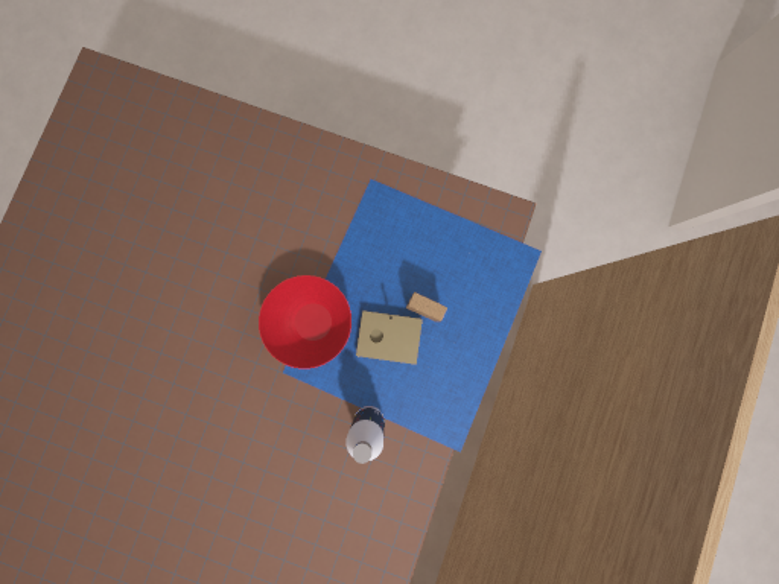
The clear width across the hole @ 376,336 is 1.1 inches.
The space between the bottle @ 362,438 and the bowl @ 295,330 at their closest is 4.6 inches.
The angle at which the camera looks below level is 85°.
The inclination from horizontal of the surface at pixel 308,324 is 0°.
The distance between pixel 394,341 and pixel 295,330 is 8.2 inches.
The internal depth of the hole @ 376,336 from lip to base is 0.6 inches.
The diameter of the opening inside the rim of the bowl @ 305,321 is 6.9 inches.
